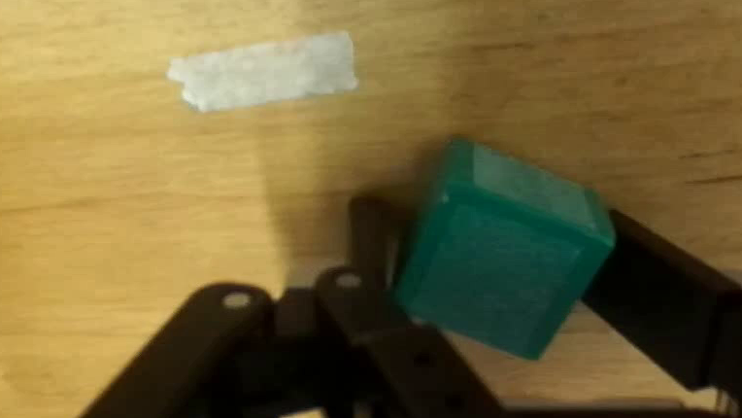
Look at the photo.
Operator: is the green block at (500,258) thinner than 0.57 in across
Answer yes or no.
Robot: No
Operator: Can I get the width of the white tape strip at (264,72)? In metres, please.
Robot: Somewhere near 0.013 m.
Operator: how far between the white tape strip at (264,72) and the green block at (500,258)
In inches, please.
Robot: Somewhere around 2.5 in.
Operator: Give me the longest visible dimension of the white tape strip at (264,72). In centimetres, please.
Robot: It measures roughly 4.0 cm.
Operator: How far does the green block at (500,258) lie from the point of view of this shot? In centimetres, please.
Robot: About 13.4 cm.
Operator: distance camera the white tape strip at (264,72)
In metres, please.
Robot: 0.153 m or so.
